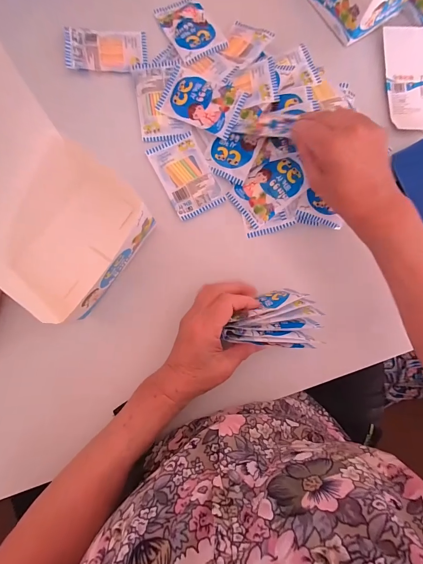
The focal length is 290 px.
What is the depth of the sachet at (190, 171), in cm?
36.6
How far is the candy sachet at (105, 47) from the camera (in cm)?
37.4
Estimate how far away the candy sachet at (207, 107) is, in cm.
36.0
